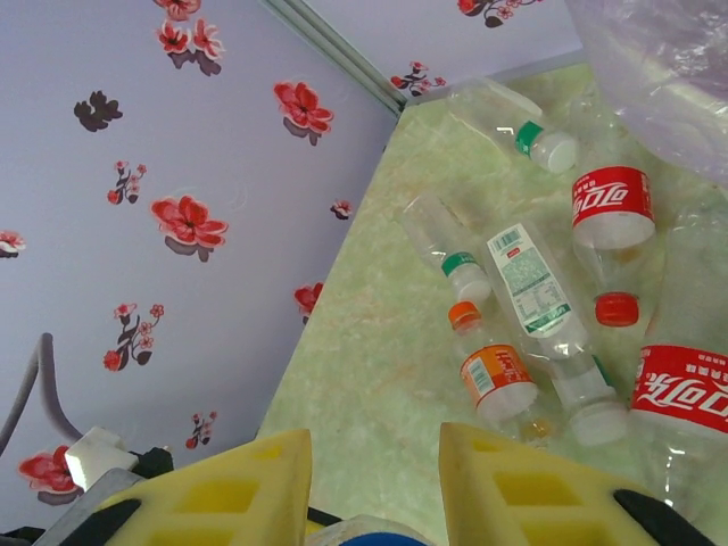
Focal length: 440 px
The surface at <231, 495> appears at a camera distance of 72 mm.
The z-distance from the camera to the surface at <428, 54> is 692 mm.
The surface at <493, 42> lies at roughly 609 mm from the camera.
